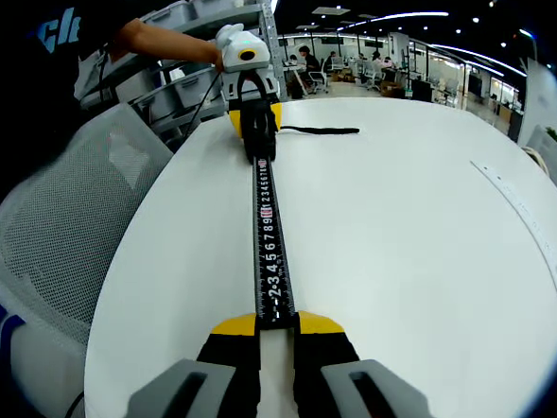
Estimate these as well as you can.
The depth at the blade at (x=269, y=240) is 16.1 centimetres.
Looking through the camera, point (x=446, y=252) is about 12.8 centimetres away.
The camera is separated from the case at (x=254, y=128) by 25.0 centimetres.
